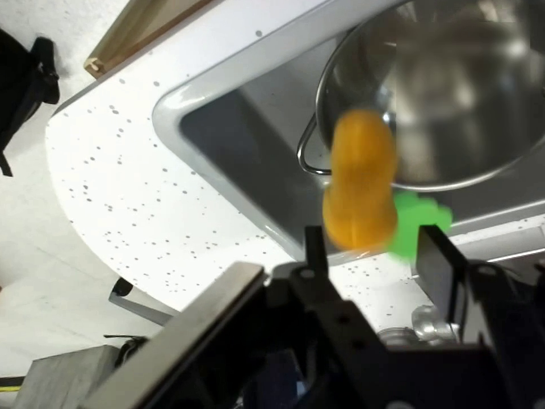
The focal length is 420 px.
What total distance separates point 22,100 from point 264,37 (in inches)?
33.44

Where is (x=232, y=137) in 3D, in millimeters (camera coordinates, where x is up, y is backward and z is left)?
(44, -277, 26)

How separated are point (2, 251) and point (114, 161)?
1568mm

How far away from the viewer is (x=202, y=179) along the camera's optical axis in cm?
27.8

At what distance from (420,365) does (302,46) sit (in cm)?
14.9

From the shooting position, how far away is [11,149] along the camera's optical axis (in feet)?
3.727

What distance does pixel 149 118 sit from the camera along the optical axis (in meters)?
0.241

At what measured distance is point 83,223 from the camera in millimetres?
333

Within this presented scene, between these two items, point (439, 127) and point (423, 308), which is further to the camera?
point (423, 308)

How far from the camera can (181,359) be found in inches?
3.58

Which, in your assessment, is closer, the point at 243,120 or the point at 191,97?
the point at 191,97

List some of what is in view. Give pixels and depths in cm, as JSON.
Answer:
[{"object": "sink", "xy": [238, 153], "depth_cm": 28.3}, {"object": "silver pot", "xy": [454, 113], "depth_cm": 24.6}]

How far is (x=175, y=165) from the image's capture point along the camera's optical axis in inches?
10.65

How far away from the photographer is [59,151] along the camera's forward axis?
272 mm

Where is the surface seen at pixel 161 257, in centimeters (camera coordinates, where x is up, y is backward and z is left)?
(-4.5, -36.3, 9.4)

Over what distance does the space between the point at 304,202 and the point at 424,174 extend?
0.103m

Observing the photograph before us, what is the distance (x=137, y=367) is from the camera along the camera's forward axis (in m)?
0.089
